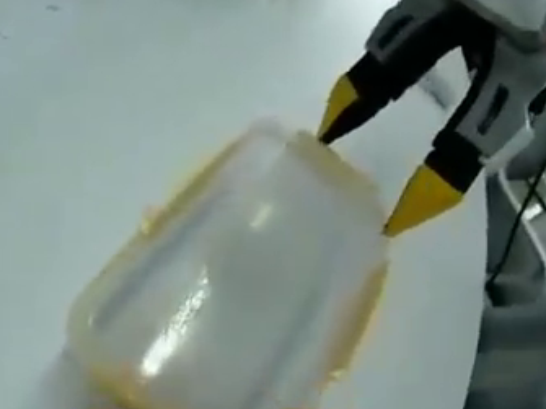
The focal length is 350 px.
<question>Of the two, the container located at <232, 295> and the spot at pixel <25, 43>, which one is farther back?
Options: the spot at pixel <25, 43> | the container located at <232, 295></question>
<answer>the spot at pixel <25, 43></answer>
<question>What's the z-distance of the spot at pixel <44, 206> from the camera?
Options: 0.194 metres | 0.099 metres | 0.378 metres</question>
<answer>0.194 metres</answer>
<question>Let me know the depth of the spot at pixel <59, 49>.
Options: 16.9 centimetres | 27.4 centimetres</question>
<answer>27.4 centimetres</answer>
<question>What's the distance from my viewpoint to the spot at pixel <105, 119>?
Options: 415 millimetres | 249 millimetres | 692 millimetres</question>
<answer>249 millimetres</answer>
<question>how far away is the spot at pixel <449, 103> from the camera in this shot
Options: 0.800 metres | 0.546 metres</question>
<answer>0.546 metres</answer>
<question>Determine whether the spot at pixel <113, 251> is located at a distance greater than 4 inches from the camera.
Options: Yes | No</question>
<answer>Yes</answer>
